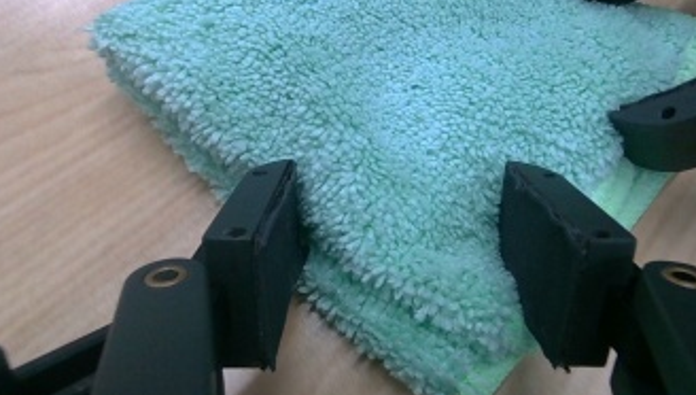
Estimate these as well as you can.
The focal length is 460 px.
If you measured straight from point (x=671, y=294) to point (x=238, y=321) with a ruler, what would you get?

6.1 cm

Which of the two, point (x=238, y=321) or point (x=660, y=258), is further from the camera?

point (x=660, y=258)

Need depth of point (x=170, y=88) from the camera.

9.8 cm

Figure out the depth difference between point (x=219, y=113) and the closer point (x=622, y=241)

3.4 cm

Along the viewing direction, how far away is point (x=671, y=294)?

5.8 cm

